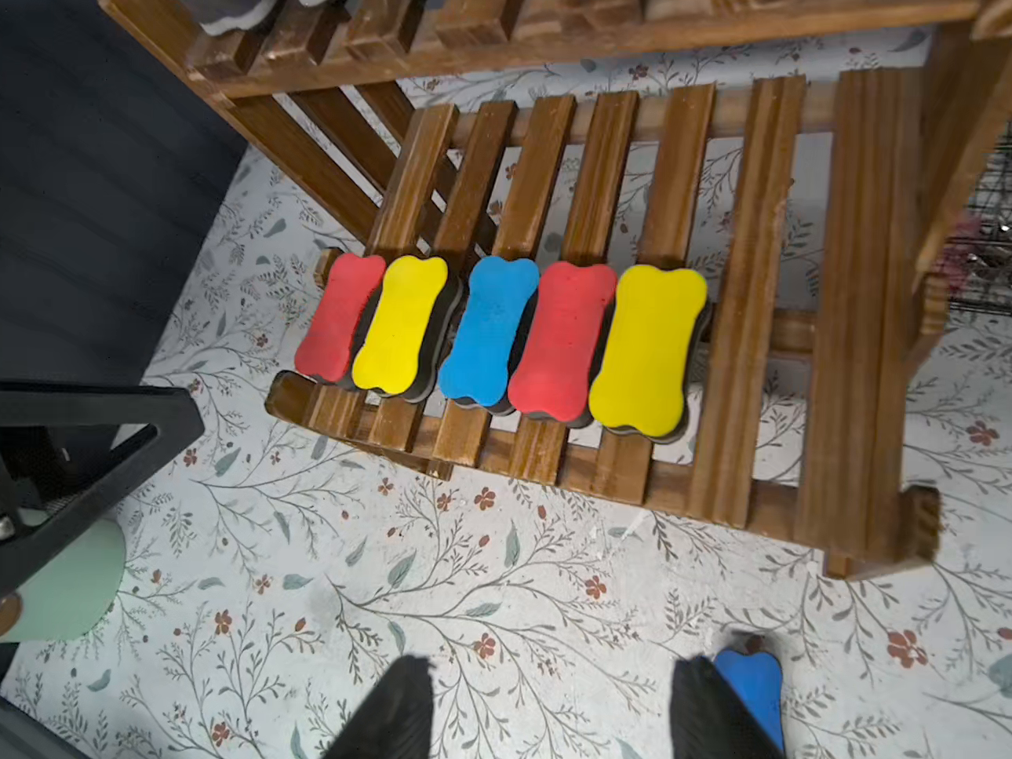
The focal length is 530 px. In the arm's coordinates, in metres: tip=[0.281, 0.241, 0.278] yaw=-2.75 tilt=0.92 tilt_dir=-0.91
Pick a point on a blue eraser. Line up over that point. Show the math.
Blue eraser: at (504, 282)
Spot straight below the gripper: (703, 646)
Error right in the image ≈ -0.065 m
Error up in the image ≈ 0.158 m
Image right, in the arm's axes = (cos(yaw), sin(yaw)) = (cos(-2.75), sin(-2.75)) = (-0.924, -0.382)
Image up, in the arm's axes = (-sin(yaw), cos(yaw)) = (0.382, -0.924)
Move = error right × image right + error up × image up = -0.065 × (-0.924, -0.382) + 0.158 × (0.382, -0.924) = (0.120, -0.121) m
Goal = tip + move = (0.281, 0.241) + (0.120, -0.121) = (0.401, 0.120) m
Distance to move = √(0.120² + (-0.121)²) = 0.170 m
Already lined up (within 0.02 m)? 0.170 ≥ 0.02, so no
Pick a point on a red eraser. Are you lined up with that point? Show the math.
Red eraser: at (551, 380)
Spot straight below the gripper: (703, 646)
Error right in the image ≈ -0.040 m
Error up in the image ≈ 0.104 m
Image right, in the arm's axes = (cos(yaw), sin(yaw)) = (cos(-2.75), sin(-2.75)) = (-0.924, -0.382)
Image up, in the arm's axes = (-sin(yaw), cos(yaw)) = (0.382, -0.924)
Move = error right × image right + error up × image up = -0.040 × (-0.924, -0.382) + 0.104 × (0.382, -0.924) = (0.077, -0.081) m
Goal = tip + move = (0.281, 0.241) + (0.077, -0.081) = (0.358, 0.160) m
Distance to move = √(0.077² + (-0.081)²) = 0.112 m
Lined up (within 0.02 m)? 0.112 ≥ 0.02, so no
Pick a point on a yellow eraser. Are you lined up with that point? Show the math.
Yellow eraser: at (660, 298)
Spot straight below the gripper: (703, 646)
Error right in the image ≈ 0.012 m, after correcting for the viewing angle (in raw pixels, the point is left of the landing spot)
Error up in the image ≈ 0.134 m
Image right, in the arm's axes = (cos(yaw), sin(yaw)) = (cos(-2.75), sin(-2.75)) = (-0.924, -0.382)
Image up, in the arm's axes = (-sin(yaw), cos(yaw)) = (0.382, -0.924)
Move = error right × image right + error up × image up = 0.012 × (-0.924, -0.382) + 0.134 × (0.382, -0.924) = (0.040, -0.128) m
Goal = tip + move = (0.281, 0.241) + (0.040, -0.128) = (0.321, 0.113) m
Distance to move = √(0.040² + (-0.128)²) = 0.134 m
Lined up (within 0.02 m)? 0.134 ≥ 0.02, so no
